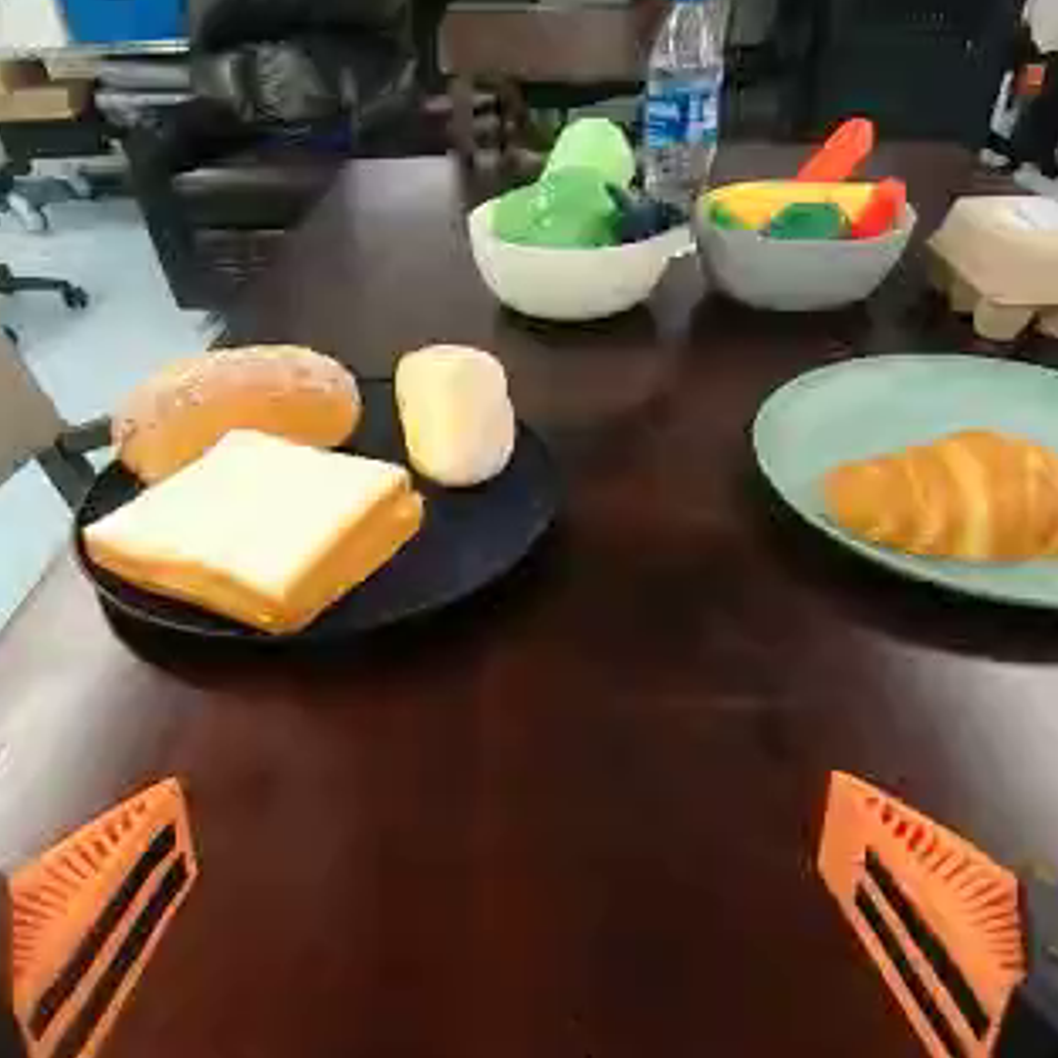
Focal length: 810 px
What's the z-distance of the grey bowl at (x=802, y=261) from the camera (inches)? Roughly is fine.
Approx. 23 inches

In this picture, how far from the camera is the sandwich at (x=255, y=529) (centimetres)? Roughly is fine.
Approx. 36 centimetres

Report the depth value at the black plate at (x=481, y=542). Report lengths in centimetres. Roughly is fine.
Approx. 41 centimetres

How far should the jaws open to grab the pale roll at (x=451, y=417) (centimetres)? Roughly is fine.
Approx. 6 centimetres

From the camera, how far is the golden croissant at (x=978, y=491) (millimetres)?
Approx. 378 millimetres

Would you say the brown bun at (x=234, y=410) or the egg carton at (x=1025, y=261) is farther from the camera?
The egg carton

